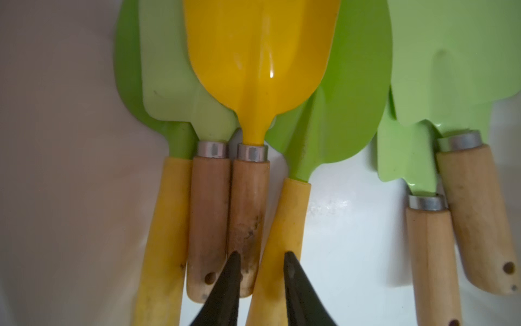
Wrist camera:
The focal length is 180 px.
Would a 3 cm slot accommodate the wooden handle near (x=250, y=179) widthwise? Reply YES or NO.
YES.
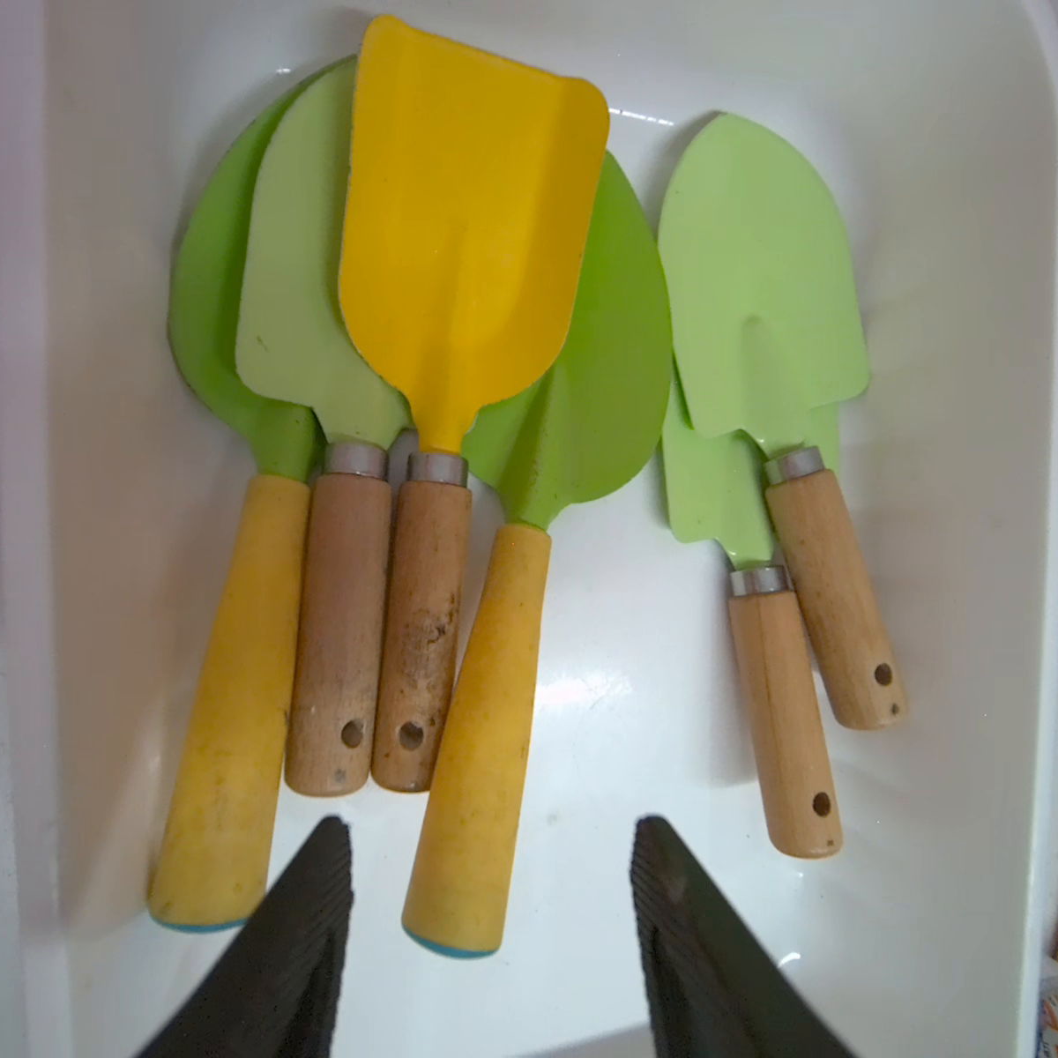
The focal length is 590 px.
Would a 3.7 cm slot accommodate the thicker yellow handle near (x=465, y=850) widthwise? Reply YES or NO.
YES.
